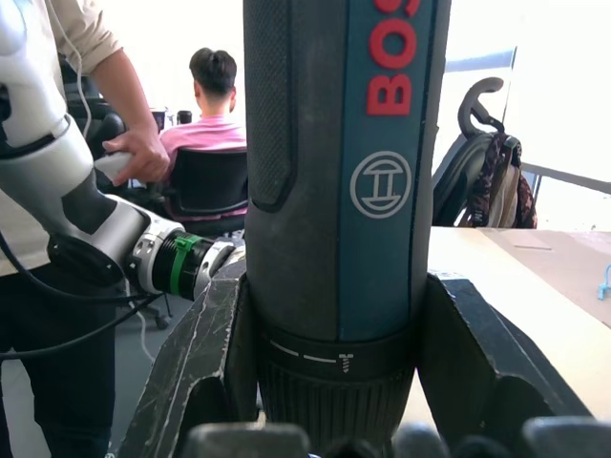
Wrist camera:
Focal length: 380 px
From this vantage point, how far off is the spot at pixel (411, 341)? Report lengths in millimeters. Answer in JSON.
=> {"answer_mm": 80}
depth from camera for the spot at pixel (95, 83)
Report lengths in millimeters. Answer in JSON.
=> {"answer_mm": 676}
What is the distance between the camera and the spot at pixel (98, 39)? Report lengths in millimeters. Answer in JSON.
=> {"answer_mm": 641}
The spot at pixel (267, 374) closer than 170 mm to the lens? Answer in JSON.
=> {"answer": true}
